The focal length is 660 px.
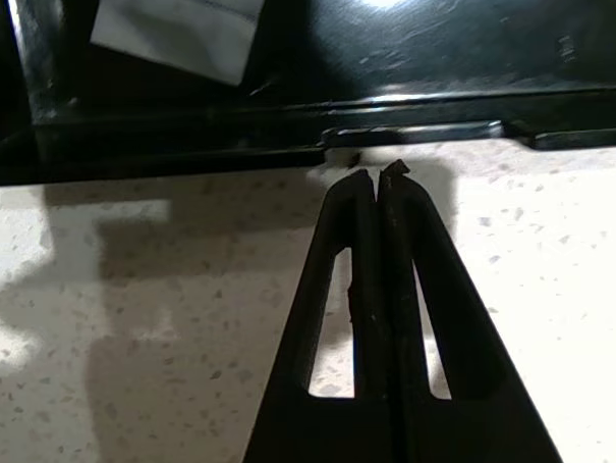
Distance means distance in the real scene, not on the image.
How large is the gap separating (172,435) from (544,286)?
5.01 inches

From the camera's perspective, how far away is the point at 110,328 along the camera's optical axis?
0.204 meters

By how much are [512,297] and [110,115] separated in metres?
0.130

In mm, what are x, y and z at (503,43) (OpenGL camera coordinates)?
(52, 50, -174)

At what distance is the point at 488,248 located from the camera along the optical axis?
0.656 ft

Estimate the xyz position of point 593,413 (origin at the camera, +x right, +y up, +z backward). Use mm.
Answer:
(94, -60, -217)

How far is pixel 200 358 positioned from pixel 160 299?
0.075 feet

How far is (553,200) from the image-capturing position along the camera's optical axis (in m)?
0.196

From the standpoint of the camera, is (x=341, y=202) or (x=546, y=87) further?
(x=546, y=87)

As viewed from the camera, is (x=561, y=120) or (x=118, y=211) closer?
(x=561, y=120)

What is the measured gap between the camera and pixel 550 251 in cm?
20.1

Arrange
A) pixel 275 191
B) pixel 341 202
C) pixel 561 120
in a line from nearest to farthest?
pixel 341 202, pixel 561 120, pixel 275 191

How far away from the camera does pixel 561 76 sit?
0.582 feet

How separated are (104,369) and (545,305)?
0.139 m

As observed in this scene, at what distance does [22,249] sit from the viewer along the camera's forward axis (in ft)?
0.642

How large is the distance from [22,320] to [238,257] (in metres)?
0.069

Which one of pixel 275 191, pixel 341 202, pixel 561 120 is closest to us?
pixel 341 202

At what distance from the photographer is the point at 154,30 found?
169mm

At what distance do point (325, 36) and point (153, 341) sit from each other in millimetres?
105

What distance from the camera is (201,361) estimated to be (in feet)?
0.682

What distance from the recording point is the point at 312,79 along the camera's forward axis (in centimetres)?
17.6

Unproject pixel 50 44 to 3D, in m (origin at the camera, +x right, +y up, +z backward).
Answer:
(-0.066, 0.048, -0.171)

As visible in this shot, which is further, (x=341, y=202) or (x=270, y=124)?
(x=270, y=124)
